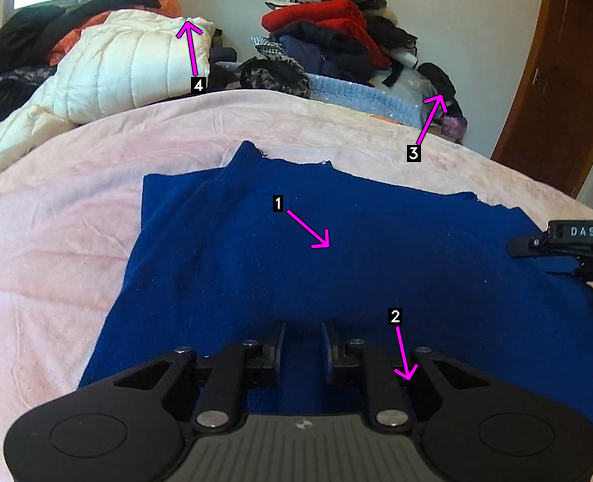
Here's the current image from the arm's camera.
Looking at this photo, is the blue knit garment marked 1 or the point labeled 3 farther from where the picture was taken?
point labeled 3

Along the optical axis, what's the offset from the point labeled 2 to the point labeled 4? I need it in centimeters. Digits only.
37.6

